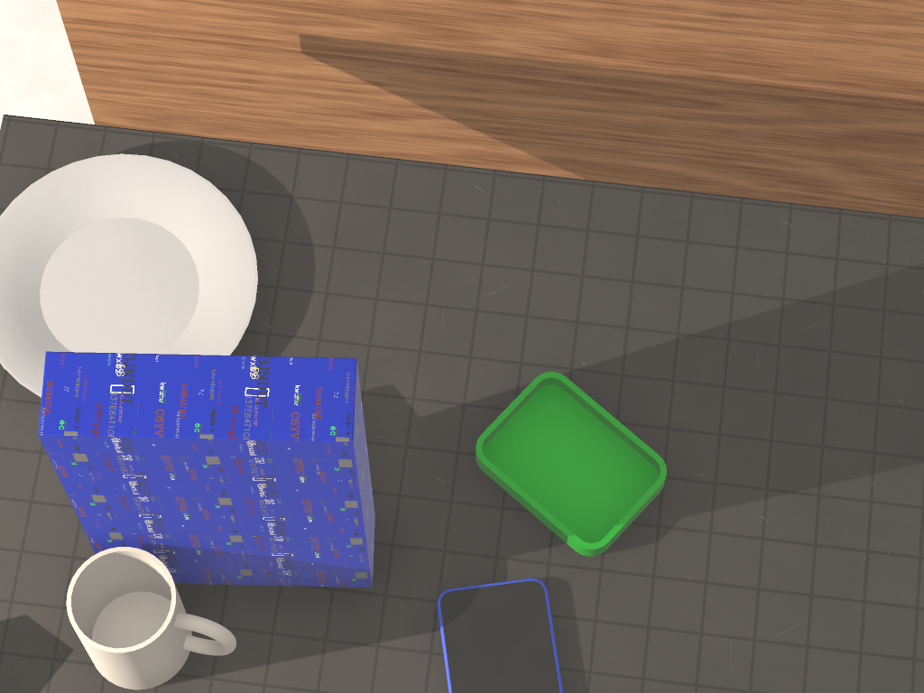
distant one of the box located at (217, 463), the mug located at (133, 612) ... The mug.
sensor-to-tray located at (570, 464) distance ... 1.7 m.
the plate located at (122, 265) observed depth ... 1.7 m.
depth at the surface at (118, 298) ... 1.7 m.
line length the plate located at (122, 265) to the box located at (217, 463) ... 0.4 m.
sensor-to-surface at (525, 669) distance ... 1.6 m.
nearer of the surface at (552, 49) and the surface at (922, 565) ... The surface at (922, 565).
